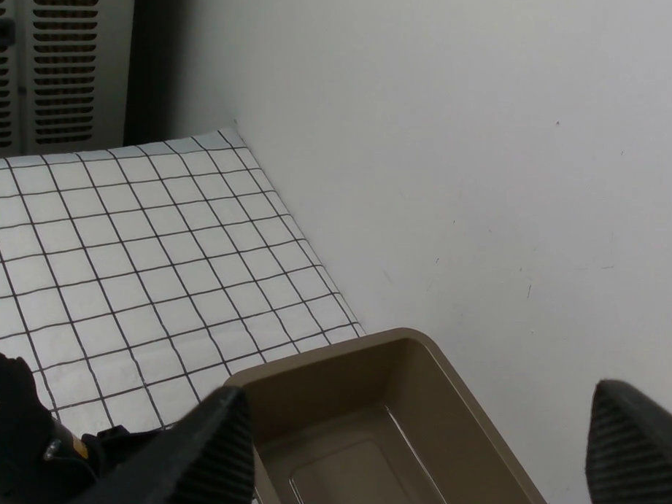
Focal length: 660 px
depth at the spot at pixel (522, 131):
0.53 m
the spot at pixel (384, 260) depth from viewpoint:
0.73 m
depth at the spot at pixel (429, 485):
0.65 m
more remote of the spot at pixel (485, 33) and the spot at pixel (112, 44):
the spot at pixel (112, 44)
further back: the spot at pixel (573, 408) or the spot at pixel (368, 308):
the spot at pixel (368, 308)
